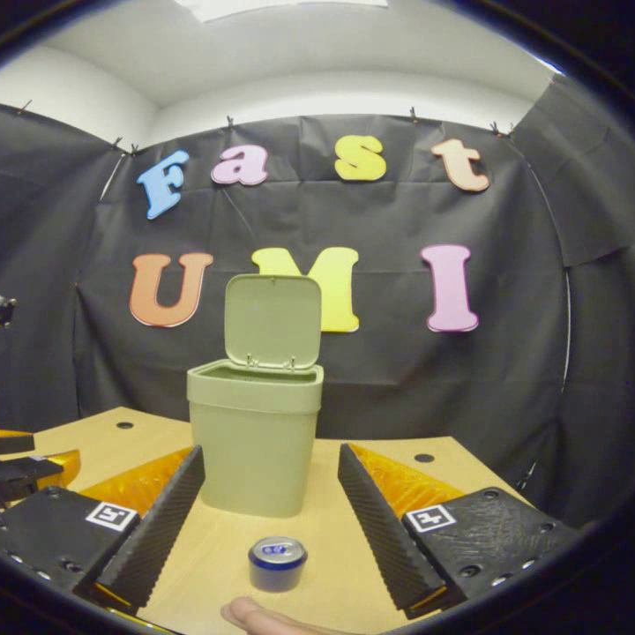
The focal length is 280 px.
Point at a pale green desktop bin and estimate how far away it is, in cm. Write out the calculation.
Location: (256, 389)
Edges: (186, 388), (320, 399)
Size in pixels = sqrt((320 - 186)**2 + (399 - 388)**2) = 134 px
Real size ~ 19.3 cm
Distance from the camera = focal length * real size / size in pixels = 280 * 19.3 / 134 = 40.3 cm
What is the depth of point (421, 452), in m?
0.64
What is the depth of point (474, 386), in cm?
69.8
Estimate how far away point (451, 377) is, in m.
0.73
